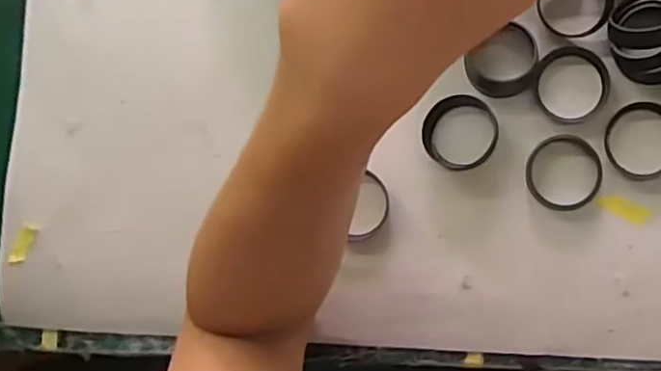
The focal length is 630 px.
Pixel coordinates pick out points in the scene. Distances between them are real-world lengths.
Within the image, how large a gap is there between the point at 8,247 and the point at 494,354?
1.045 ft

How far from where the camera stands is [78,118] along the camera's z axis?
1.511ft

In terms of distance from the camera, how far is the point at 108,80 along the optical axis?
456 millimetres

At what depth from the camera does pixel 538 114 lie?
353 millimetres

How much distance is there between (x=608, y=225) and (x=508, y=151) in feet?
0.236

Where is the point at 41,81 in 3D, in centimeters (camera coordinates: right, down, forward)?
(-18.6, -7.1, 46.5)

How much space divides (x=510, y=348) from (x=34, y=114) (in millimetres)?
344

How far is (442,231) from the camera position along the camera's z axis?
0.373 meters

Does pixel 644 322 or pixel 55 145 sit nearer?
pixel 644 322

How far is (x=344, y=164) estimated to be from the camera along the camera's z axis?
0.200 meters

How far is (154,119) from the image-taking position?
45.6 centimetres

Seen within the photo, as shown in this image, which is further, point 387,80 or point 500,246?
point 500,246

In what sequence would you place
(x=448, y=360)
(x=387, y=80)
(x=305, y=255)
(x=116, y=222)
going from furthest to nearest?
(x=116, y=222) > (x=448, y=360) > (x=305, y=255) > (x=387, y=80)

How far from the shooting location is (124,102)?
45.7cm

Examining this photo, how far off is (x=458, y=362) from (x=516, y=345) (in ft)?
0.118

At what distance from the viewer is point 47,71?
0.463 metres

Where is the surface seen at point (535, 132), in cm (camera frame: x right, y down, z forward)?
(12.0, -3.1, 35.3)

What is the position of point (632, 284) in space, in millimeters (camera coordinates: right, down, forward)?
(171, 57, 336)

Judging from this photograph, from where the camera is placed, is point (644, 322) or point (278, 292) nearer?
point (278, 292)

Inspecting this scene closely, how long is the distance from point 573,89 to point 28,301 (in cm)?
37.2

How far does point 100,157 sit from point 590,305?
329 mm

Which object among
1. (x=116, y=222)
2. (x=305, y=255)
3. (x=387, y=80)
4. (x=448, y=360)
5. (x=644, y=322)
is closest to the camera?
(x=387, y=80)

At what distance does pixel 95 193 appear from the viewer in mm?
457
